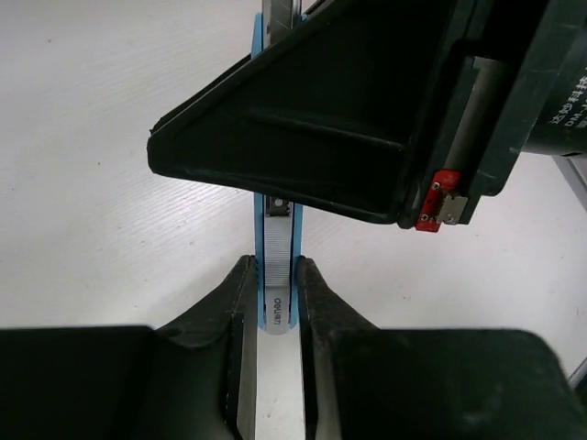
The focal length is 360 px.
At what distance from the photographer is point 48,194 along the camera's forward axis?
0.889 feet

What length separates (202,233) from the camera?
0.984ft

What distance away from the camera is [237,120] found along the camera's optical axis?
108 mm

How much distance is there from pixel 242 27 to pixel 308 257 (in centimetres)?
23.1

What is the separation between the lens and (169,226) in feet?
0.961

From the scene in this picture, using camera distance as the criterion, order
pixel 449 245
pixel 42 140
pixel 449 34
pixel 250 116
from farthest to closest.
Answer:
pixel 449 245
pixel 42 140
pixel 250 116
pixel 449 34

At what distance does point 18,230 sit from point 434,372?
315 millimetres

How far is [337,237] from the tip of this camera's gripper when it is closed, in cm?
19.2

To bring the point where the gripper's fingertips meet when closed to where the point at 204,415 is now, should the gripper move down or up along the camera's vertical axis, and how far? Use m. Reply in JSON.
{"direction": "down", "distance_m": 0.017}

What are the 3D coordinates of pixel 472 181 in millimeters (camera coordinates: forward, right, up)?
(97, 48, 12)

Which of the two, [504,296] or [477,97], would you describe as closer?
[477,97]

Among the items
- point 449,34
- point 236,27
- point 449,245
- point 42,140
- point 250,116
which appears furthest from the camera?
point 449,245

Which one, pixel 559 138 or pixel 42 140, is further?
pixel 42 140

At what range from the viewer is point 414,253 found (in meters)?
0.358

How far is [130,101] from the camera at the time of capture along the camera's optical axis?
302 millimetres

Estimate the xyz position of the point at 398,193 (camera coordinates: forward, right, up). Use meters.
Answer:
(0.108, 0.031, 0.009)

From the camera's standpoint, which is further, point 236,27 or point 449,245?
point 449,245

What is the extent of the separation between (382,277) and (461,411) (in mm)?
322

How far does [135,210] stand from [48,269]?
0.074 meters

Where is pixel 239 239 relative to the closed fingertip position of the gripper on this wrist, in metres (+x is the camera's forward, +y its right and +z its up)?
(0.158, -0.042, 0.004)

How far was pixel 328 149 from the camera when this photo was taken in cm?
11.1

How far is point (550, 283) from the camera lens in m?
0.405

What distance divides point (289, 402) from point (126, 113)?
0.278 metres

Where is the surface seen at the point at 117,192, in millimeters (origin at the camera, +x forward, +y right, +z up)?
(286, -143, 26)

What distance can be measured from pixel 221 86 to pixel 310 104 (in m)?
0.026

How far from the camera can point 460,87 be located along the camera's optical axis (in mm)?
89

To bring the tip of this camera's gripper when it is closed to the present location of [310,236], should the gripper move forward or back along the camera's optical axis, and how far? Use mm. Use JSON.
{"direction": "forward", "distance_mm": 179}
